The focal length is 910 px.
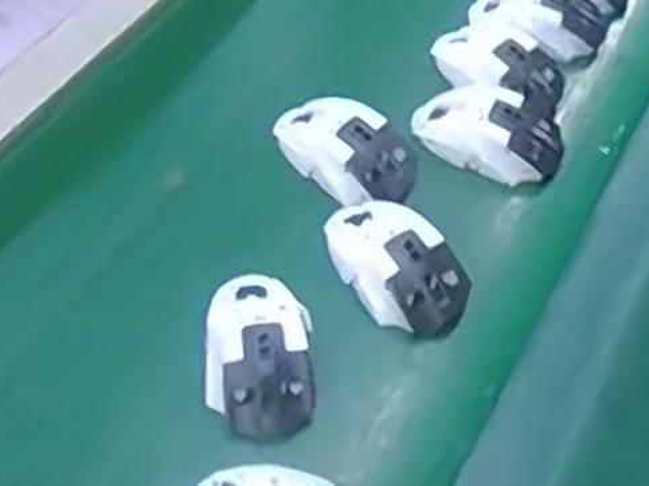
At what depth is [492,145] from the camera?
26.65 inches

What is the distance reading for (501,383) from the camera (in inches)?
22.71

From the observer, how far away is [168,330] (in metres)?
0.585

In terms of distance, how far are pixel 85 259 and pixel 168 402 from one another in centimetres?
12.0

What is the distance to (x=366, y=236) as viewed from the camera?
632 millimetres

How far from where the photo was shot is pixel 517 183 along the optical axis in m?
0.679

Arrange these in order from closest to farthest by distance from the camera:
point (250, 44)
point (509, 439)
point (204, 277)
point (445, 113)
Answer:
point (509, 439)
point (204, 277)
point (445, 113)
point (250, 44)

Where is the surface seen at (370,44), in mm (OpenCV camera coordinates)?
(42, -184, 841)

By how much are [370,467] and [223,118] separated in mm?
310

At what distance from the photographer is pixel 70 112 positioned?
2.373 ft

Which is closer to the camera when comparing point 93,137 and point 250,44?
point 93,137

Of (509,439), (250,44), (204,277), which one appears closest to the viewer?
(509,439)

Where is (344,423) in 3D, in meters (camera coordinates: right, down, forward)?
(0.013, 0.115, 0.578)

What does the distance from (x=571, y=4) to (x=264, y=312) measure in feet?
1.295

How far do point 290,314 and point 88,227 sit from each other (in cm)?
16.4

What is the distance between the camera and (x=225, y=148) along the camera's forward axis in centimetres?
70.5

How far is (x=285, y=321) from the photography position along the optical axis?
569 millimetres

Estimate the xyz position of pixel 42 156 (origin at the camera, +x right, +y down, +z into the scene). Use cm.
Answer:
(-21.1, -6.5, 68.7)

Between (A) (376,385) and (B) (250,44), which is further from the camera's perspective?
(B) (250,44)

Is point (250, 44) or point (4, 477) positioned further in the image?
point (250, 44)

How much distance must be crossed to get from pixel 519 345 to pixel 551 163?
0.548 ft

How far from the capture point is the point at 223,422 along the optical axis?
0.568 meters

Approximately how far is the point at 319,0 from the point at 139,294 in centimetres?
34.8
